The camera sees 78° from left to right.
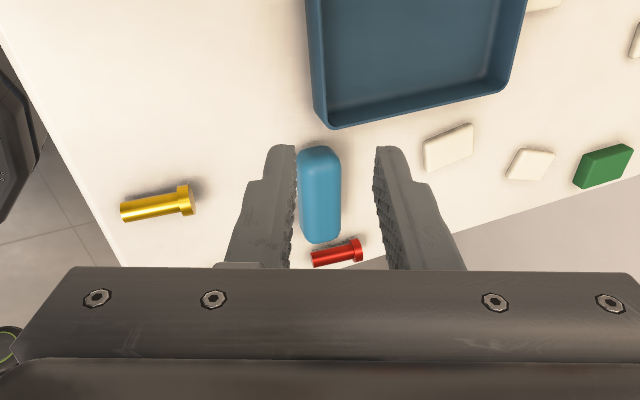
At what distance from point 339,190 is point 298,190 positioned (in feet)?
0.112

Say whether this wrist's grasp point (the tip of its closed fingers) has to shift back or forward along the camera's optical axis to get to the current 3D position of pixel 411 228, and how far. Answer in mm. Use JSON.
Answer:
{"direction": "back", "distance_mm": 52}

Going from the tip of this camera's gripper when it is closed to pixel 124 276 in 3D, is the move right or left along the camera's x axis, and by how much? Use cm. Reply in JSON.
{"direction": "left", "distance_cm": 4.3}

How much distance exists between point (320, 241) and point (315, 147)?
8.4cm

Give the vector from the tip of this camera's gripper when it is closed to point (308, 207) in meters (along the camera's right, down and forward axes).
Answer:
(-0.016, 0.020, 0.162)

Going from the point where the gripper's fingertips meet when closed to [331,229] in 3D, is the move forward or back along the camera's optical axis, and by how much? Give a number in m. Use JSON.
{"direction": "forward", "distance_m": 0.180}

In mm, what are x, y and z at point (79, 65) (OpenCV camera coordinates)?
(-146, -81, 241)

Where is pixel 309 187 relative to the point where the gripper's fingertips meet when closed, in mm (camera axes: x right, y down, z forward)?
(-14, 4, 149)

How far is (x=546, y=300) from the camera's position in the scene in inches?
2.83

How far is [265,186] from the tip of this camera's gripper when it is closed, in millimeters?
43

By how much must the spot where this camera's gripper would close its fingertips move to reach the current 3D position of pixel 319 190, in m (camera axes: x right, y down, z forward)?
(-0.006, 0.006, 0.151)

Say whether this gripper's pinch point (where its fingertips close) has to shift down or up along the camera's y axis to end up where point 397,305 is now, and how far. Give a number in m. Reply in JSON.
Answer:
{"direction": "down", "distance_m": 0.032}

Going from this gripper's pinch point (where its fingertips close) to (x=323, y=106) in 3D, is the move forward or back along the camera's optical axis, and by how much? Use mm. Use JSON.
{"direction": "forward", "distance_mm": 116}

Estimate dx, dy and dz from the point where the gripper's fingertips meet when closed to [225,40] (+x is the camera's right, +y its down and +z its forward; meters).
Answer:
(-0.068, -0.091, 0.097)

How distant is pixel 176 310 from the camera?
6.9cm

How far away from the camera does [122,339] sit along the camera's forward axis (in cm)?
6.4

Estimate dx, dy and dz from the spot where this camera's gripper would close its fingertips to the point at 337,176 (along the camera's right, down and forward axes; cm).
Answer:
(0.8, -0.5, 15.1)

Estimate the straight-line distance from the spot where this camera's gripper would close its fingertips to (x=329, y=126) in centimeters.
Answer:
13.2

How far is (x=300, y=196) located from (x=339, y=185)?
3.4 cm

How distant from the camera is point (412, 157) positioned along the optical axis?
37.5 cm
